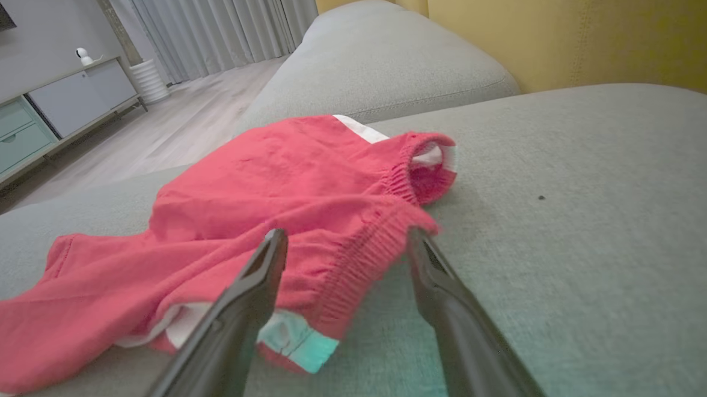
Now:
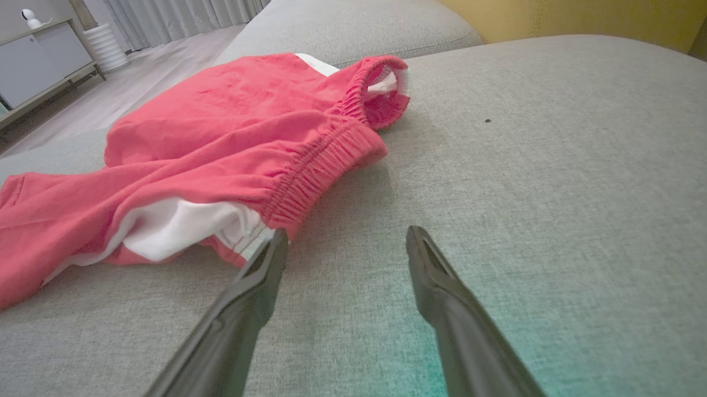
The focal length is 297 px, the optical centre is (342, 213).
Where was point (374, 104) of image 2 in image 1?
[417, 174]
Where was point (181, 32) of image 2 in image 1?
[218, 66]
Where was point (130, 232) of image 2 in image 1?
[173, 320]
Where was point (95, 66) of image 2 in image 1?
[139, 99]
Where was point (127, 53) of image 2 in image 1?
[168, 86]
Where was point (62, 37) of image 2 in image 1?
[110, 72]
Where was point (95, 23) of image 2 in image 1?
[141, 59]
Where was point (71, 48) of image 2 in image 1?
[117, 83]
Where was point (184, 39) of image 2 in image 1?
[220, 73]
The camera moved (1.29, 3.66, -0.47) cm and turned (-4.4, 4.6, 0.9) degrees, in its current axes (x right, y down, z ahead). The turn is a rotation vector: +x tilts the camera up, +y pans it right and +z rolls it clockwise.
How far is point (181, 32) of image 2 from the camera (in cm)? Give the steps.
Match in image 1: (218, 66)
Lens distortion: small
Without the rotation = (218, 66) rotated by (4.4, -4.6, -0.9) degrees = (180, 32)
Disparity in x = 180 - 181 = -1 px, too small to triangulate
Estimated depth ≈ 321.2 cm
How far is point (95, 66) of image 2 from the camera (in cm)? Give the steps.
Match in image 1: (139, 99)
Lens distortion: too large to triangulate
Estimated depth ≈ 244.2 cm
